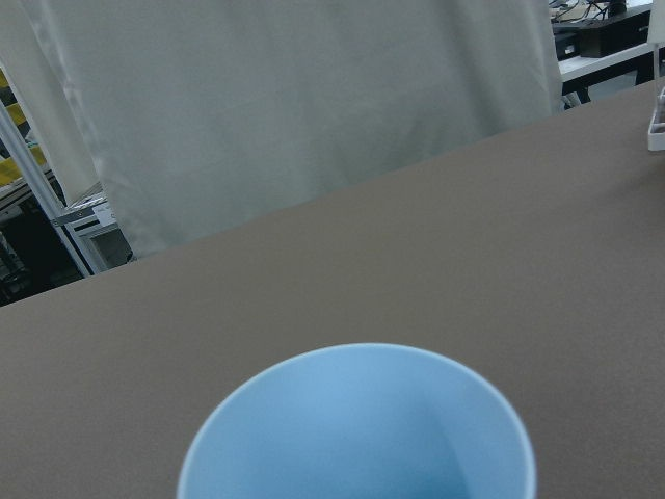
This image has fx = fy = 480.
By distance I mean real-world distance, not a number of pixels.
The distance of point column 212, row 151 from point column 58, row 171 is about 0.476 meters.
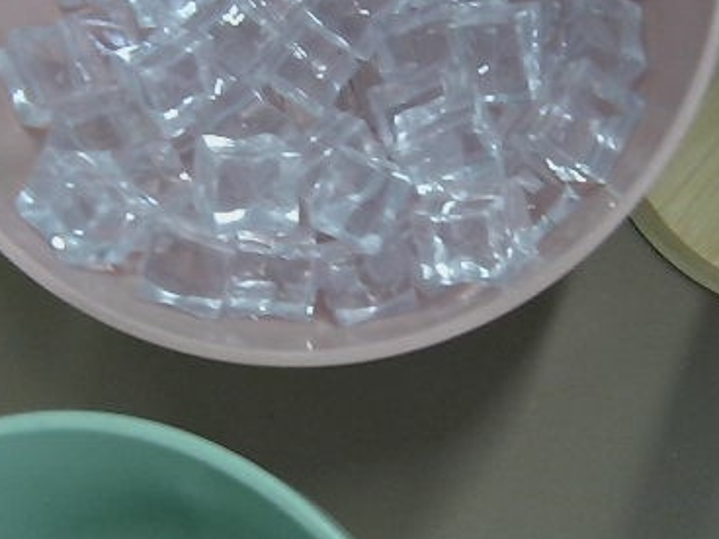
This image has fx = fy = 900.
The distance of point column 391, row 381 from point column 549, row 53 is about 0.118 meters.
